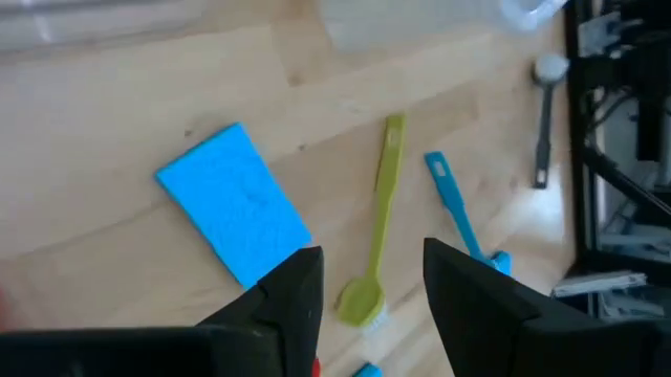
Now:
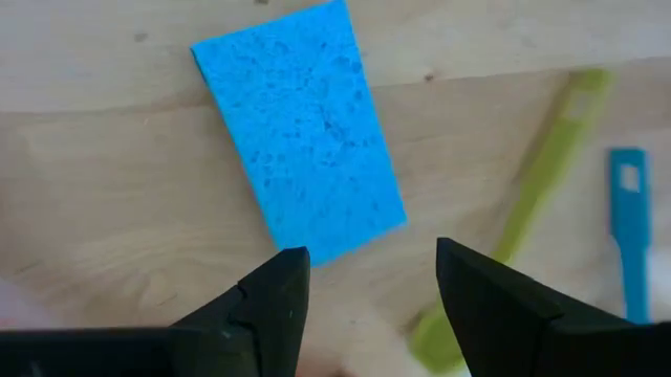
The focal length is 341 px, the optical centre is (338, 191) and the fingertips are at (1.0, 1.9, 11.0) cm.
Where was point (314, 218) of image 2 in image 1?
[251, 252]
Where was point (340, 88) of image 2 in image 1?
[249, 172]
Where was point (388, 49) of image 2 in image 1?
[272, 138]
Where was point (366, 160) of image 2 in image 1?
[276, 208]
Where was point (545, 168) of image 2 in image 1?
[387, 179]
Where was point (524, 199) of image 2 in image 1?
[382, 199]
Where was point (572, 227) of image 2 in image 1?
[418, 208]
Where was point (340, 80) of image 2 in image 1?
[248, 167]
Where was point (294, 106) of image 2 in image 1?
[225, 188]
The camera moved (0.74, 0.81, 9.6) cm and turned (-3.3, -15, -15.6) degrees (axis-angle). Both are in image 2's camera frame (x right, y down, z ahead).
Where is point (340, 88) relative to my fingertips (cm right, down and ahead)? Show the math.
Same point in image 1: (249, 172)
Lens distortion: small
With the camera's turn undone = (249, 172) rotated by (3.3, 15, 15.6) degrees = (350, 142)
Parallax in y = 142 - 88 = 54 px
Pixels from centre = 142 - 191 = -49 px
Depth = (focal length × move down - pixels from centre × move ahead) / parallax = (341 × 0.81 - (-49) × 9.6) / 54 = (276.21 - (-470.4)) / 54 = 746.61 / 54 = 13.8 cm
Right of the camera = (x - centre x) × depth / focal length = (340 - 338) × 13.8 / 341 = 0.1 cm
Down from the camera = (y - centre y) × depth / focal length = (88 - 191) × 13.8 / 341 = -4.2 cm
Offset = (right, down, depth) - fingertips = (0.1, -4.2, 13.8) - (1.0, 1.9, 11.0) = (-0.9, -6.1, 2.8) cm
Between the fingers? no
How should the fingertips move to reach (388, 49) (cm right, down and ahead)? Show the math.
Same point in image 1: (272, 138)
Lens distortion: small
With the camera's turn undone = (272, 138) rotated by (3.3, 15, 15.6) degrees = (380, 115)
Parallax in y = 115 - 49 = 66 px
Pixels from centre = 115 - 191 = -76 px
Depth = (focal length × move down - pixels from centre × move ahead) / parallax = (341 × 0.81 - (-76) × 9.6) / 66 = (276.21 - (-729.6)) / 66 = 1005.81 / 66 = 15.2 cm
Right of the camera = (x - centre x) × depth / focal length = (388 - 338) × 15.2 / 341 = 2.2 cm
Down from the camera = (y - centre y) × depth / focal length = (49 - 191) × 15.2 / 341 = -6.3 cm
Offset = (right, down, depth) - fingertips = (2.2, -6.3, 15.2) - (1.0, 1.9, 11.0) = (1.2, -8.2, 4.2) cm
Between the fingers? no
